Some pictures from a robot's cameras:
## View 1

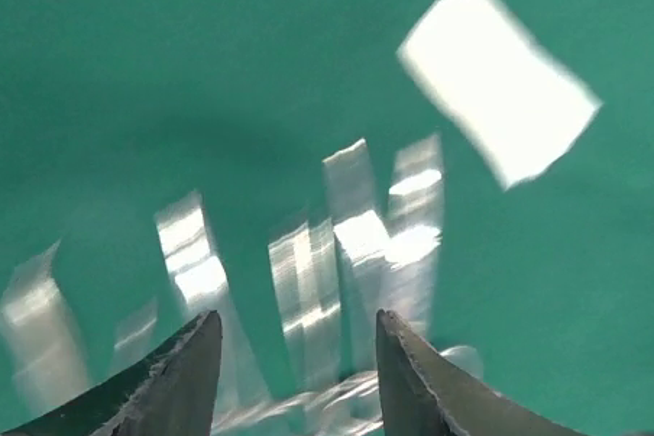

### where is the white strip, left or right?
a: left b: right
b: right

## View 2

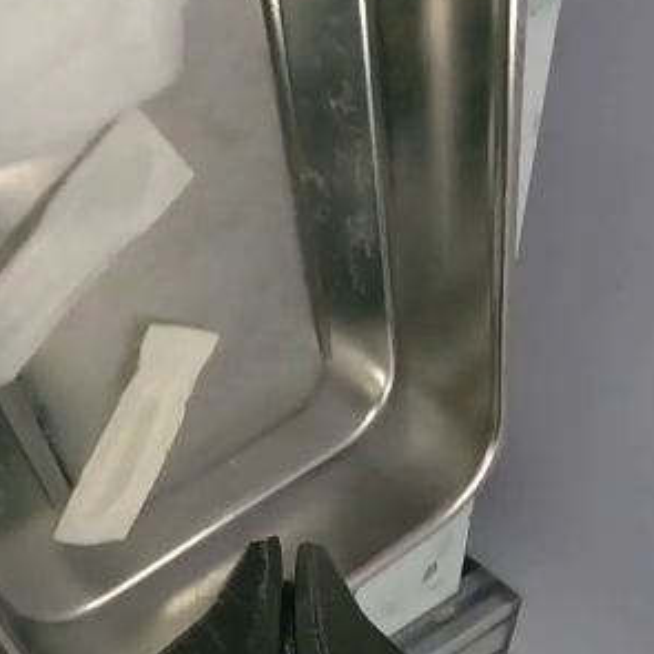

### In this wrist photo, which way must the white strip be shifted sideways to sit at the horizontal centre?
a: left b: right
b: right

